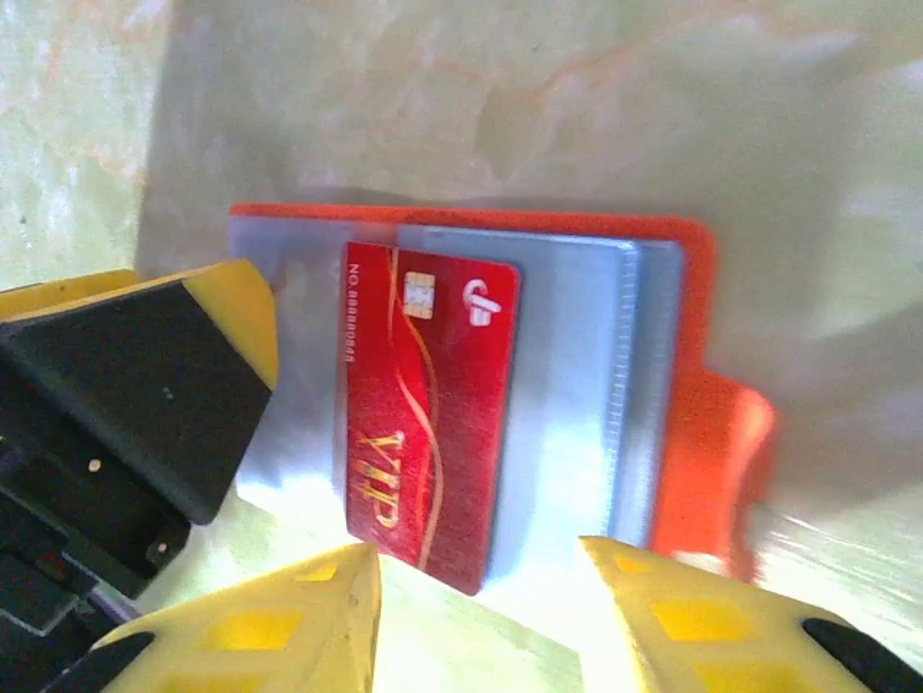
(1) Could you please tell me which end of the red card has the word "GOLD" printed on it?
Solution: The large lettering on the red card actually reads "VIP", not "GOLD".
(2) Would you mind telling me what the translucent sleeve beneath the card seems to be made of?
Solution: It seems to be made of smooth, flexible plastic.
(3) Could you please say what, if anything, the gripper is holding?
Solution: Nothing, as far as can be seen.
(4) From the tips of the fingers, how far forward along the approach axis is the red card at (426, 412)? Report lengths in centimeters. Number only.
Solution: 5.5
